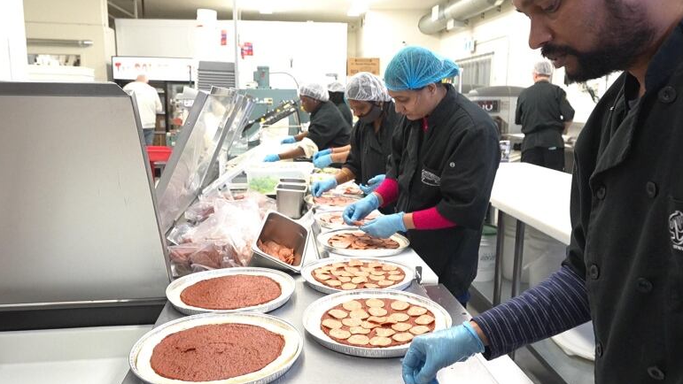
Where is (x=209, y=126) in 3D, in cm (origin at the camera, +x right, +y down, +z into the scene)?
(-51, -26, 187)

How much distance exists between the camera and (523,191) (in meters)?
2.99

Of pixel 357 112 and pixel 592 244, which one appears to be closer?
pixel 592 244

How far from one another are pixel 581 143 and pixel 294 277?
0.96 meters

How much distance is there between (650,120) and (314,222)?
1668 millimetres

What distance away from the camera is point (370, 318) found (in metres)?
1.30

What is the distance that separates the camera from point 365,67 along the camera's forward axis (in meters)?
9.98

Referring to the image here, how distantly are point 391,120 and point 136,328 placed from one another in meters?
2.09

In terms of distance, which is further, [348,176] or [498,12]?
[498,12]

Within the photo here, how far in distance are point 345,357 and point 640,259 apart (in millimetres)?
630

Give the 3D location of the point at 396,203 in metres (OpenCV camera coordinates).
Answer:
(0.30, 0.07, 2.63)

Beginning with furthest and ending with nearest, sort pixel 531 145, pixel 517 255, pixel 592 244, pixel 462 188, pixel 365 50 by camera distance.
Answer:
pixel 365 50 → pixel 531 145 → pixel 517 255 → pixel 462 188 → pixel 592 244

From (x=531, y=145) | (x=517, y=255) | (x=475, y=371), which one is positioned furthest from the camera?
(x=531, y=145)

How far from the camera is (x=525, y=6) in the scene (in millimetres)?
819

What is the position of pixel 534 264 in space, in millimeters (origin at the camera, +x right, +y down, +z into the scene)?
(1341, 501, 3337)

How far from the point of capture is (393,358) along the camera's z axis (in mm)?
1103

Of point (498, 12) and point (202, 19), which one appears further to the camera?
point (498, 12)

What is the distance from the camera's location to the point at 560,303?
107cm

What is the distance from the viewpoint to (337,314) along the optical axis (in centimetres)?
131

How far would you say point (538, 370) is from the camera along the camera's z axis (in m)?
2.85

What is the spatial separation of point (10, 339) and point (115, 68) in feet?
27.8

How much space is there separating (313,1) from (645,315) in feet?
30.6

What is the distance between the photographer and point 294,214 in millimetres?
2492
